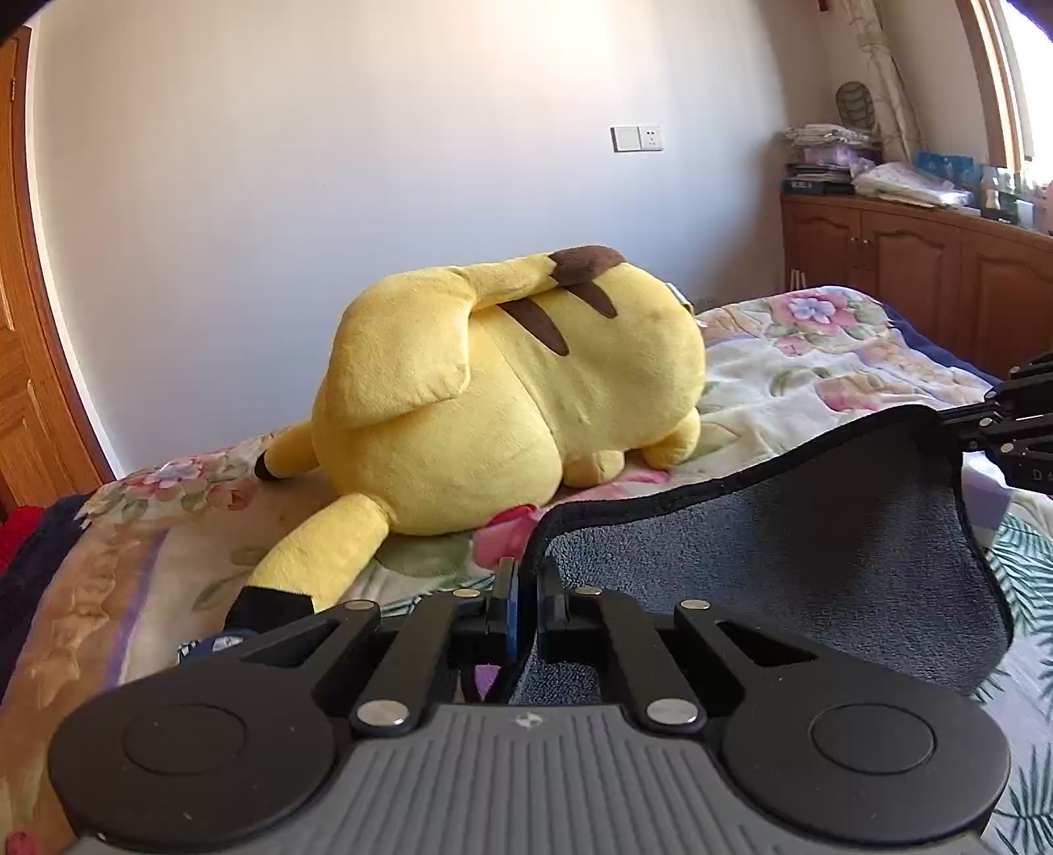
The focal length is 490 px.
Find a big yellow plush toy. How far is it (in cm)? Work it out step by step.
Location: (501, 395)
Opposite edges: (401, 273), (497, 512)
Apparent size = √((497 − 401)² + (512 − 273)²) = 258 px
True size ≈ 22.2 cm
Depth = focal length × true size ÷ apparent size = 490 × 22.2 ÷ 258 = 42.2 cm
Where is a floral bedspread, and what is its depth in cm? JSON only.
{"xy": [823, 356], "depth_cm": 64.6}
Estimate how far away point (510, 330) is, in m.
0.426
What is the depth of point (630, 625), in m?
0.087
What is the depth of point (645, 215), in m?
1.399
